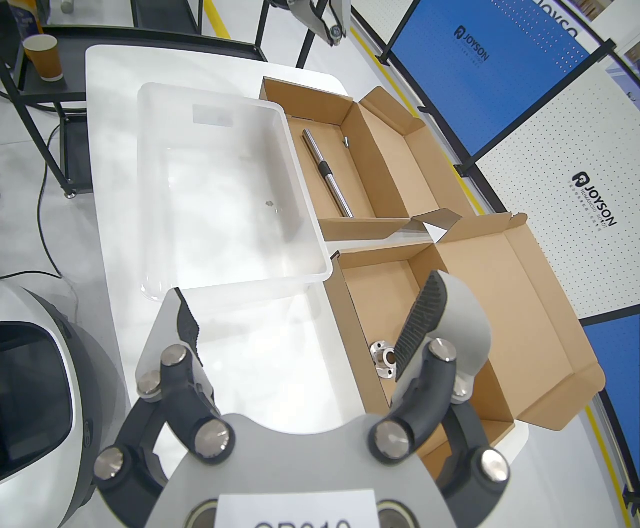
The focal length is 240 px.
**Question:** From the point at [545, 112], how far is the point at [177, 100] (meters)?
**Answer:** It's about 2.34m.

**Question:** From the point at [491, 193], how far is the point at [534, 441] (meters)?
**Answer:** It's about 1.78m.

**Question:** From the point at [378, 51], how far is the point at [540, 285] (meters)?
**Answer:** It's about 3.21m.

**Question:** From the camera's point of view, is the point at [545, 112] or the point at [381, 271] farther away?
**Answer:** The point at [545, 112], I'd say.

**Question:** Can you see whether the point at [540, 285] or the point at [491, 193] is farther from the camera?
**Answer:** The point at [491, 193] is the more distant one.

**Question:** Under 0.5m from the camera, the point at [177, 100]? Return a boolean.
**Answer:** True

